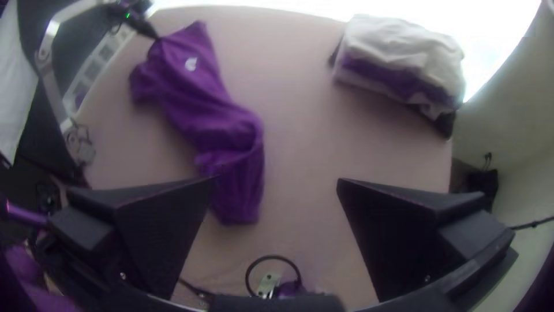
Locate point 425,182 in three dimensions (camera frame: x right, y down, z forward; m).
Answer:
(0.297, 0.101, 0.309)

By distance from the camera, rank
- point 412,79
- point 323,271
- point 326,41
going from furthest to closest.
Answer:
point 326,41, point 412,79, point 323,271

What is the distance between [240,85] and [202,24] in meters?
0.272

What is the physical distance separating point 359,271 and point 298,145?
0.267m

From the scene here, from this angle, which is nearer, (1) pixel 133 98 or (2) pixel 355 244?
(2) pixel 355 244

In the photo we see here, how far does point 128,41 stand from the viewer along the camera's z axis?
63.9cm

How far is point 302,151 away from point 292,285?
0.805 feet

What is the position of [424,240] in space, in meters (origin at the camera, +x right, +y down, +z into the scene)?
(0.045, 0.033, 0.041)

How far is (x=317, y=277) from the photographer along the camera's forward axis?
0.269m

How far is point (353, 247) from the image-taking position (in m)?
0.285

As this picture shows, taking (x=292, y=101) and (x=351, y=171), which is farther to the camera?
(x=292, y=101)

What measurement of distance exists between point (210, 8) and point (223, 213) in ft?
2.292

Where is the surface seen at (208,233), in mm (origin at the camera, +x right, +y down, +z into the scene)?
(-129, 187, 318)

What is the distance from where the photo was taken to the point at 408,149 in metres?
0.341

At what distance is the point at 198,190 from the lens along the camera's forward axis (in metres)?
0.086

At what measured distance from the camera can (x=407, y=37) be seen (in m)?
0.291

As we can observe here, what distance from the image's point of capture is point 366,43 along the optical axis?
1.009ft

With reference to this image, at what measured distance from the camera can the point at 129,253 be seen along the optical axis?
0.038 metres

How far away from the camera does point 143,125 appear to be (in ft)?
1.413

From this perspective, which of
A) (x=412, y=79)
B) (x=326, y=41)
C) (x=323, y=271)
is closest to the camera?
(x=323, y=271)

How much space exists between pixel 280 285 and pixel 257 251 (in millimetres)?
76

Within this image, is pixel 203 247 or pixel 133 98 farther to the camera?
pixel 133 98

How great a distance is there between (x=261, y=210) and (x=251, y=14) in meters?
0.571
